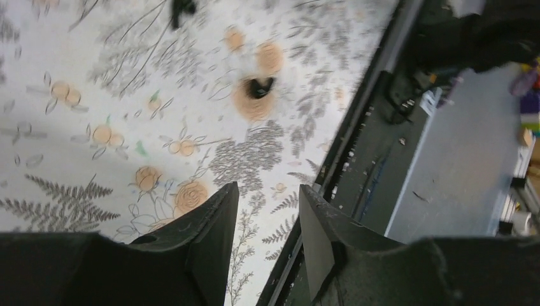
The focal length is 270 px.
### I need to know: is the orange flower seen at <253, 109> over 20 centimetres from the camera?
Yes.

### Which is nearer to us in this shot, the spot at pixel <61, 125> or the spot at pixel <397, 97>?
The spot at pixel <61, 125>.

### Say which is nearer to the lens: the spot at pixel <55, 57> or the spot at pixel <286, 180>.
The spot at pixel <55, 57>.

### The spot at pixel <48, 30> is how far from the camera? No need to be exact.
Approximately 17 centimetres.

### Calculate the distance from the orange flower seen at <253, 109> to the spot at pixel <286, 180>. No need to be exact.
Approximately 8 centimetres.

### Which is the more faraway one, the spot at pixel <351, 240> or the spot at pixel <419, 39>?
The spot at pixel <419, 39>.

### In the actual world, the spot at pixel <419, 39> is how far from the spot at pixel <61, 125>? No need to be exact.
Approximately 41 centimetres.

